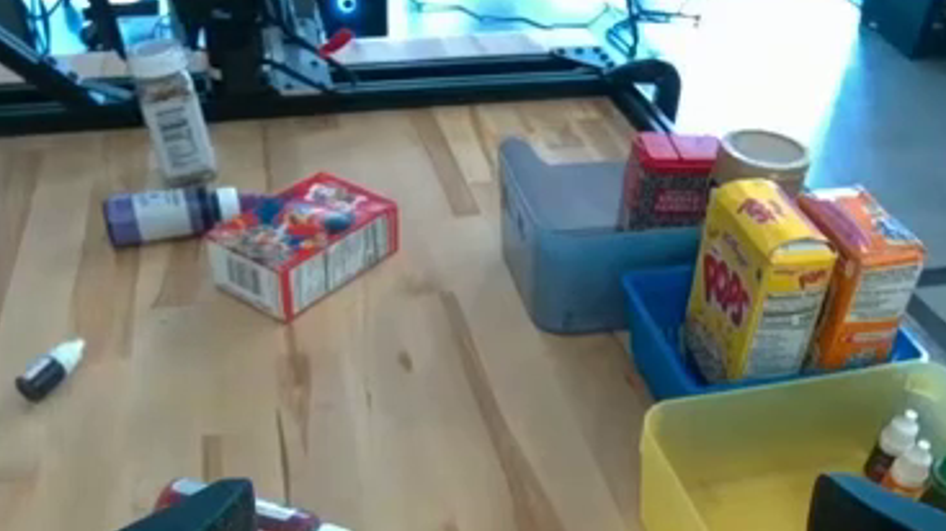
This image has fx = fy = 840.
Say the yellow cereal box at (x=764, y=256) is blown rightward. Does it drift toward the middle or the edge of the image? the edge
If someone accidentally deleted half the image and the orange box at (x=877, y=246) vanished, which half went, right or left? right
Which side should I shove the yellow cereal box at (x=764, y=256) from, right or left, so it slides out of the frame across the more distant side edge? right
